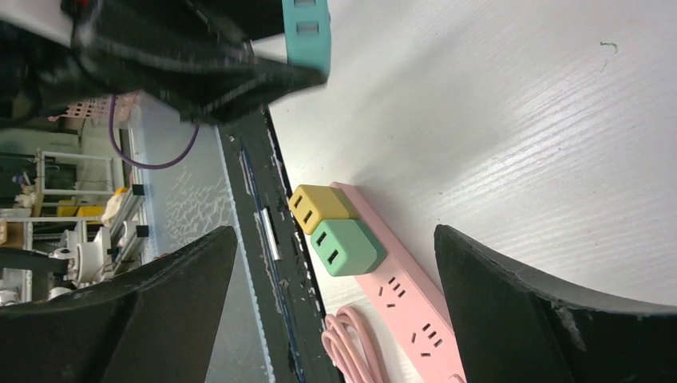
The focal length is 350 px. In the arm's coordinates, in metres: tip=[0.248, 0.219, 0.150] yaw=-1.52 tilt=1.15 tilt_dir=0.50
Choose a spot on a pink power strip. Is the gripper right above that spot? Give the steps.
Pink power strip: at (402, 293)
Where the gripper would land: (473, 225)
Offset right in the image ≈ -0.047 m
Offset up in the image ≈ -0.052 m
Image right, in the arm's axes = (cos(yaw), sin(yaw)) = (cos(-1.52), sin(-1.52)) = (0.051, -0.999)
Image up, in the arm's axes = (-sin(yaw), cos(yaw)) = (0.999, 0.051)
Move = offset right × image right + offset up × image up = -0.047 × (0.051, -0.999) + (-0.052) × (0.999, 0.051) = (-0.054, 0.044) m
Target = tip + move = (0.248, 0.219) + (-0.054, 0.044) = (0.194, 0.263) m
Length of the move = √((-0.054)² + 0.044²) = 0.070 m
Lined up (within 0.02 m)? 0.070 ≥ 0.02, so no
